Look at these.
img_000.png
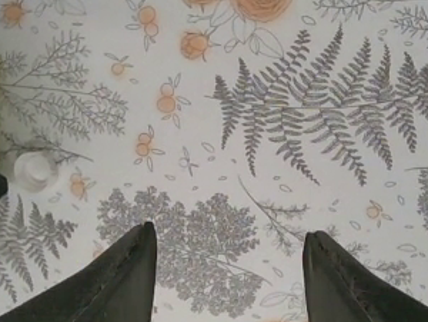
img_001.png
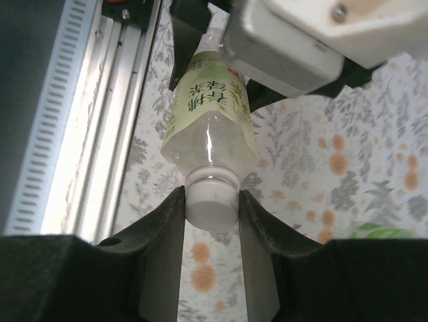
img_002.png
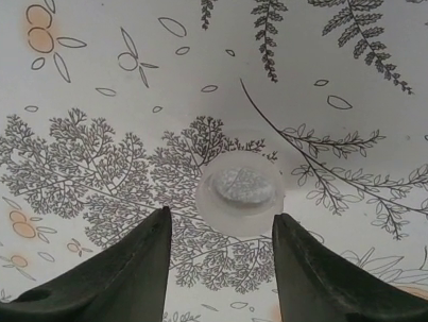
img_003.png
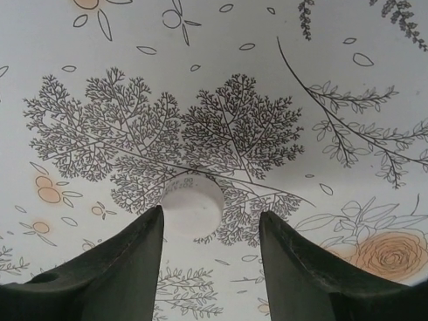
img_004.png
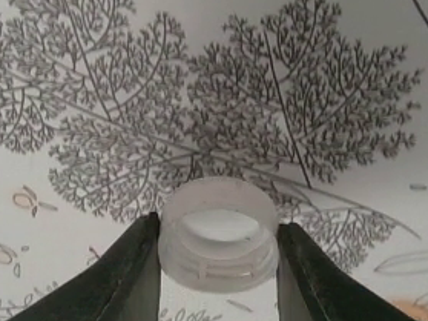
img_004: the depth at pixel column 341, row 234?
161 millimeters

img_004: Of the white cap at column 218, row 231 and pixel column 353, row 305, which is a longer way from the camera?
the white cap at column 218, row 231

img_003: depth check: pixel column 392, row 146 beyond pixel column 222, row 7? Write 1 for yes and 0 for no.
1

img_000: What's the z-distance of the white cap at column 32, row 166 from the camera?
420 millimeters

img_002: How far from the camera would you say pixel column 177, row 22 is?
134 millimeters

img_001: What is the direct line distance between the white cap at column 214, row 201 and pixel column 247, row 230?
39 millimeters

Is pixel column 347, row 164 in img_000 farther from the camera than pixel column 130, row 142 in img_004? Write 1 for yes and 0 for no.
1

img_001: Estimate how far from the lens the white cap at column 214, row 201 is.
141 millimeters

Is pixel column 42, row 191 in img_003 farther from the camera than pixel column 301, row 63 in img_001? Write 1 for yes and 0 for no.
1

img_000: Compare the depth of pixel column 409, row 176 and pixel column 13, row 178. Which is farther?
pixel column 13, row 178

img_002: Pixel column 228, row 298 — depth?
199 millimeters

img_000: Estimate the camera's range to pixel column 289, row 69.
362 millimeters

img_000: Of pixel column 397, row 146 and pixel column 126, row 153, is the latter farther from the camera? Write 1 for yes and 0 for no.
1

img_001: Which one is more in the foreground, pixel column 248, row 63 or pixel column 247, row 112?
pixel column 248, row 63

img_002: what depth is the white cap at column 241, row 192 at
164 millimeters

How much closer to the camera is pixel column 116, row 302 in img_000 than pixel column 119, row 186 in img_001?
290 millimeters

